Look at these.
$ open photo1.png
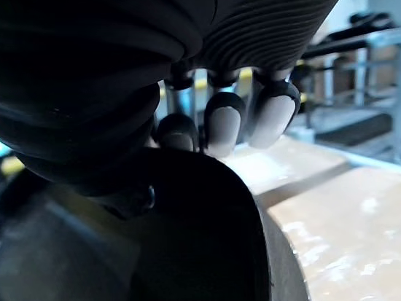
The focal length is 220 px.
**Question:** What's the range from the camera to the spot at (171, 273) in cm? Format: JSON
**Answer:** {"value_cm": 10.2}

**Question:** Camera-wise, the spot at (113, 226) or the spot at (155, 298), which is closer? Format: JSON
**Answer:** {"value": "spot at (155, 298)"}

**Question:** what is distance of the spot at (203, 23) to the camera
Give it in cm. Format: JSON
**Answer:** {"value_cm": 6.3}

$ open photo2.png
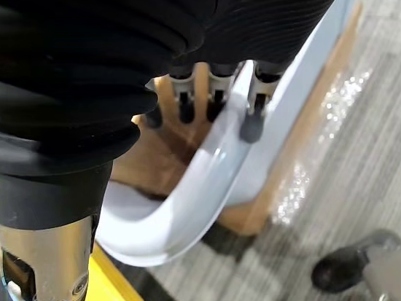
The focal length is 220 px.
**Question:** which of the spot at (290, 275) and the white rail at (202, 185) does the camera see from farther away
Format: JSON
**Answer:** {"value": "spot at (290, 275)"}

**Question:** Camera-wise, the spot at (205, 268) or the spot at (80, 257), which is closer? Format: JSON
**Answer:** {"value": "spot at (80, 257)"}

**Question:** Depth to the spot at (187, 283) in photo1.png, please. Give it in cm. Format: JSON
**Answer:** {"value_cm": 9.9}

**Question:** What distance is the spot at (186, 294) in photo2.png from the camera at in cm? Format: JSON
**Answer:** {"value_cm": 56.4}

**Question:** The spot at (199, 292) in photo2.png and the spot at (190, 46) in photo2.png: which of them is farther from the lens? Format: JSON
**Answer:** {"value": "spot at (199, 292) in photo2.png"}

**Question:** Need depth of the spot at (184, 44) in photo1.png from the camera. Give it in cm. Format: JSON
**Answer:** {"value_cm": 6.5}

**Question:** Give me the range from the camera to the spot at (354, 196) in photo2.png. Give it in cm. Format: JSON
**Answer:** {"value_cm": 48.8}

